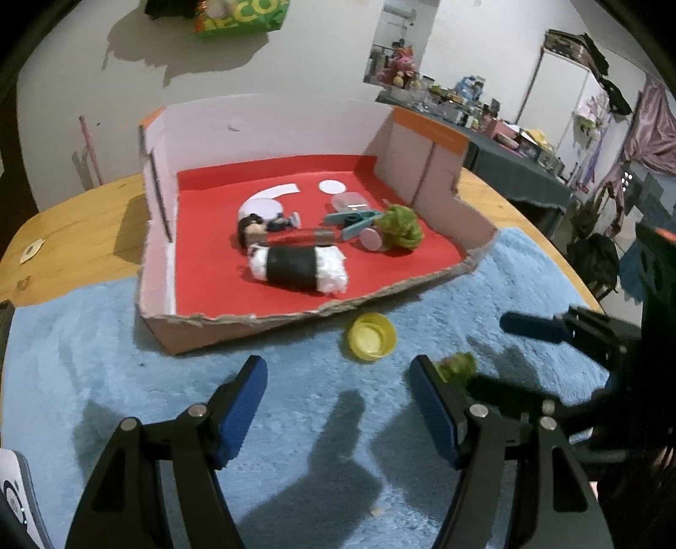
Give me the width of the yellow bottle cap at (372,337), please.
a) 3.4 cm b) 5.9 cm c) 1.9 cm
a

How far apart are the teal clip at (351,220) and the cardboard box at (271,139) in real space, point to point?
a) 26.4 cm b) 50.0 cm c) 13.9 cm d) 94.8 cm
c

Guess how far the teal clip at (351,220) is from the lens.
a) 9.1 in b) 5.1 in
a

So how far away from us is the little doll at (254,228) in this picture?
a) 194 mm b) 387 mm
a

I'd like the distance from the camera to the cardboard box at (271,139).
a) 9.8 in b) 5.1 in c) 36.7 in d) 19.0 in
a

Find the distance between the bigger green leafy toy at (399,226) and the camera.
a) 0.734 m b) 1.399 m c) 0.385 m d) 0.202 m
d

